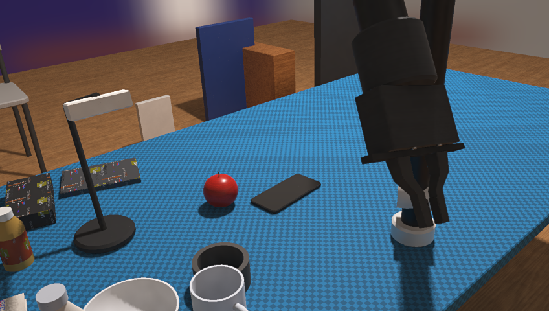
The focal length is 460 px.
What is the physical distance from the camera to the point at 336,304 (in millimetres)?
718

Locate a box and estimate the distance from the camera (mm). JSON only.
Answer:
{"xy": [32, 200], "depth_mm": 980}

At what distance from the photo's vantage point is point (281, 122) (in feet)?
4.657

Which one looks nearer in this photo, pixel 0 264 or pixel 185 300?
pixel 185 300

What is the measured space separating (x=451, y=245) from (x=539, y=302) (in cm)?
98.3

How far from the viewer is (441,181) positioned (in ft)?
1.374

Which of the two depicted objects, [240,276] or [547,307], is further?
[547,307]

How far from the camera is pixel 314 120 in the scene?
4.667 ft

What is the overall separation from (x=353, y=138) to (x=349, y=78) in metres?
0.586

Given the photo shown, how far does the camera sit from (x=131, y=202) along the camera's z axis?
3.357ft

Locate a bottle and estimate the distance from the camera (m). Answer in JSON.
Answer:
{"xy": [13, 242], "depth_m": 0.803}

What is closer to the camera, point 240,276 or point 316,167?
point 240,276

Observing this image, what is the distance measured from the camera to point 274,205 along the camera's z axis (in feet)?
3.185

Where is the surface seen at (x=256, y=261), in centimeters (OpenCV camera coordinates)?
(-3.2, 18.8, 82.1)

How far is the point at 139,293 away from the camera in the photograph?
71.9 centimetres

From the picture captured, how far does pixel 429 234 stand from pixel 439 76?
0.294 m

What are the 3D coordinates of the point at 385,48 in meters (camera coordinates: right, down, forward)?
(0.096, -0.092, 0.400)

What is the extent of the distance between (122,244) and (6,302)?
0.207m

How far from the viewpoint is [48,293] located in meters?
0.499

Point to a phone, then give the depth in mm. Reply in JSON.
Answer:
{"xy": [285, 193], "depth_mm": 1015}

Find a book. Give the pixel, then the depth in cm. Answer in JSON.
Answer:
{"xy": [100, 177], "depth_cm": 110.9}
